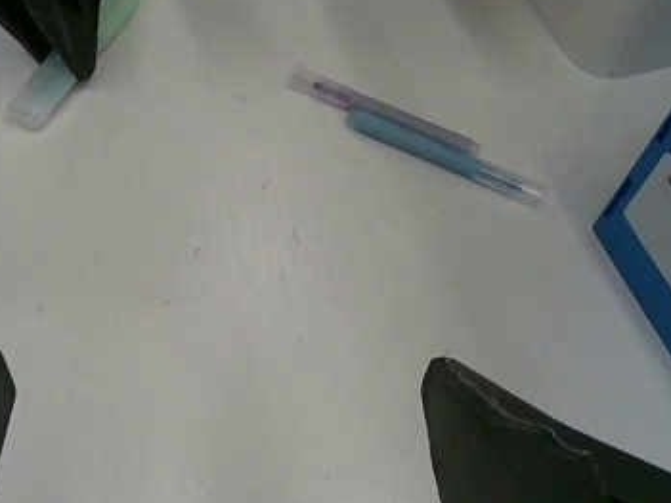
**Question:** To stop the highlighter at <46, 94> from being pushed sideways into the blue pen at <413, 142>, which side of the highlighter at <46, 94> should a stopper go on, left or right, as the camera sees it?
A. right
B. left
**Answer:** A

**Question:** One person says the blue pen at <413, 142> is left of the highlighter at <46, 94> in the camera view; another says right. Which word did the correct person use: right or left?
A. right
B. left
**Answer:** A

